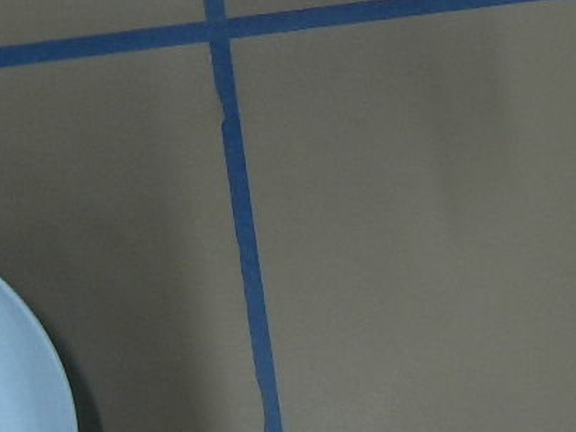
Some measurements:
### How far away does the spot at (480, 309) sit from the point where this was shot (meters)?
0.332

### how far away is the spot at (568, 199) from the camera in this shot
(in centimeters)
32.7

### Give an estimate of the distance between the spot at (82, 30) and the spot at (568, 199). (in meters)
0.259

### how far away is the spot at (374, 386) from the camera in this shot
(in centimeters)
33.6

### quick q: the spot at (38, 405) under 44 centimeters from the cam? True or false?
true

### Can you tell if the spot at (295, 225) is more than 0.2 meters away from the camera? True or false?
true

